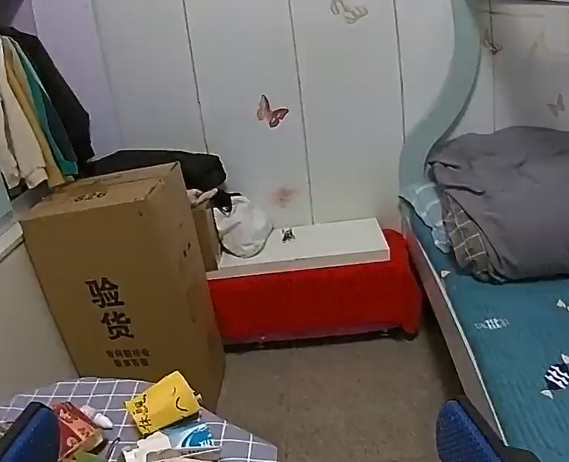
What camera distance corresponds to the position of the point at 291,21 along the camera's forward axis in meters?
1.662

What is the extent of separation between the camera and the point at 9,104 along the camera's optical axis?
4.176 ft

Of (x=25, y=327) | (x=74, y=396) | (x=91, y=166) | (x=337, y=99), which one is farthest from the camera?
(x=337, y=99)

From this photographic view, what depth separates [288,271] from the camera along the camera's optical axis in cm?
170.7

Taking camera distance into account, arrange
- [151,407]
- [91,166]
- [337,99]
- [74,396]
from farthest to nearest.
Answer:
[337,99] → [91,166] → [74,396] → [151,407]

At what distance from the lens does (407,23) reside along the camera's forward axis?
1644 millimetres

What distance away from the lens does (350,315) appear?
1.734 metres

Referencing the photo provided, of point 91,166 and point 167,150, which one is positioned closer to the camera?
point 91,166

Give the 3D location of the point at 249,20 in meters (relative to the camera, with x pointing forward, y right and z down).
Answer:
(1.663, -0.119, -0.807)

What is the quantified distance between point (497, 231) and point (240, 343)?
1.062 metres

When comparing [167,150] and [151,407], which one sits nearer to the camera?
[151,407]

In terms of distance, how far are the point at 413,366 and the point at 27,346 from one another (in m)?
1.331

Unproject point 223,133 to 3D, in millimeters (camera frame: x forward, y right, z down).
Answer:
(1844, -240, -395)

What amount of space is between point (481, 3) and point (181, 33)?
46.63 inches

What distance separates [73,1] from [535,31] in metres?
1.848

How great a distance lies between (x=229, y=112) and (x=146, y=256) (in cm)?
79.0

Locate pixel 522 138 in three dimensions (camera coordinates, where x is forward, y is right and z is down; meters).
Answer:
(1.646, 0.933, -0.376)

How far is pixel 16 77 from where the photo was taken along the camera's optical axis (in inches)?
51.51

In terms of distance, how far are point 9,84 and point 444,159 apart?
156.1cm

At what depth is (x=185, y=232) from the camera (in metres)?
1.448

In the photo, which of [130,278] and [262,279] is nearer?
[130,278]

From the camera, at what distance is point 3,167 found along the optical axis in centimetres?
128.4

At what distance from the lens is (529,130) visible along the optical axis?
66.88 inches
